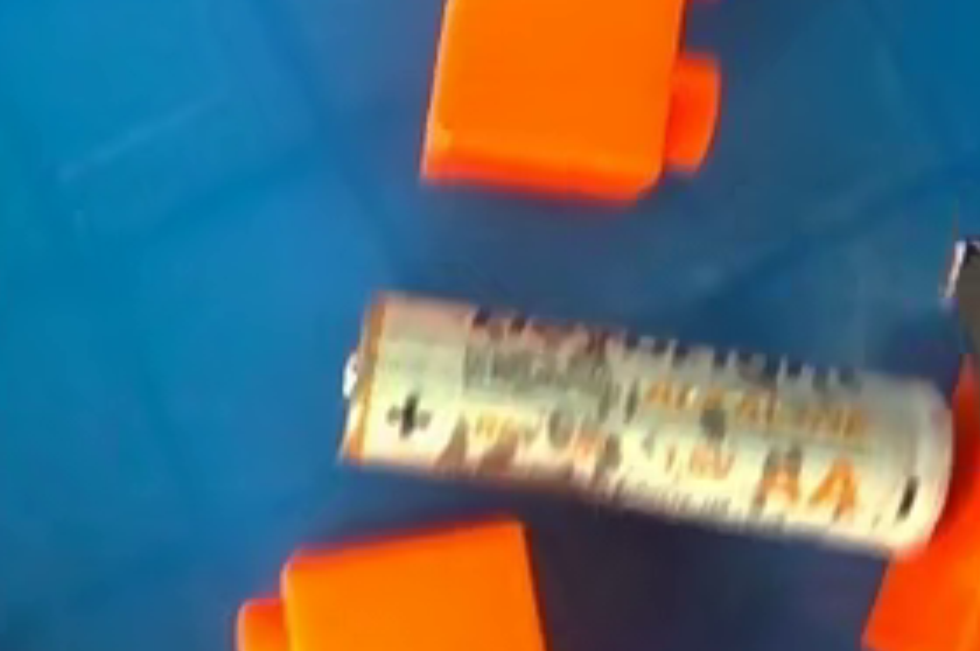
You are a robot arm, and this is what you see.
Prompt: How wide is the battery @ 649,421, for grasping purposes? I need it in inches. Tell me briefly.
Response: The physical width of the battery @ 649,421 comes out to 0.5 inches.

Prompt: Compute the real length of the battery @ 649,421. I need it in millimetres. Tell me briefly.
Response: The span of the battery @ 649,421 along its longest direction is 47 millimetres.

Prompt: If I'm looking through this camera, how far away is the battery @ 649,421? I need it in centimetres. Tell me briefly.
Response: The depth of the battery @ 649,421 is 10.6 centimetres.

